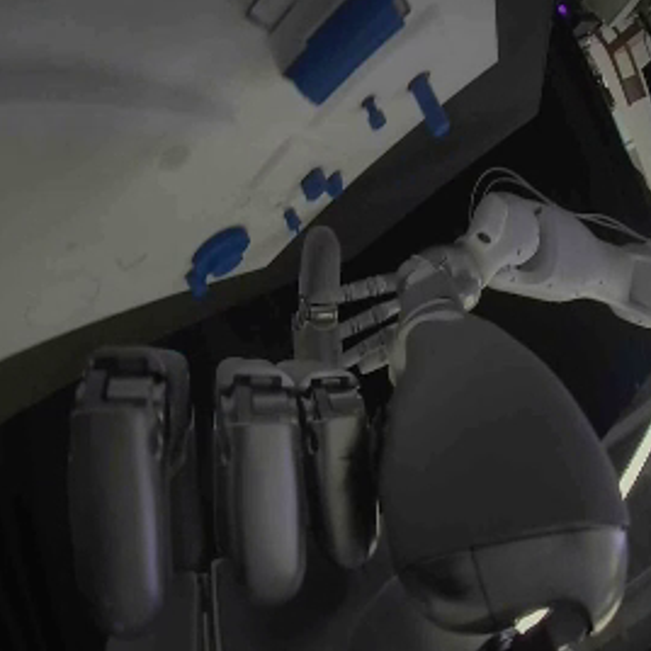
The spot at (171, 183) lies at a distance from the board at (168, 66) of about 2.9 inches.
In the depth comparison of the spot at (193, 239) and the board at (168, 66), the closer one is the board at (168, 66).
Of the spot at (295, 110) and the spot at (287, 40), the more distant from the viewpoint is the spot at (295, 110).
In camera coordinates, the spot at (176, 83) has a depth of 5.3 inches.
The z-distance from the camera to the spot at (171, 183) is 7.4 inches.
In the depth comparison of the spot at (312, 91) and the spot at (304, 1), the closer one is the spot at (304, 1).
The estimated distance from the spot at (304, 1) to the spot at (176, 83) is 2.6 inches.
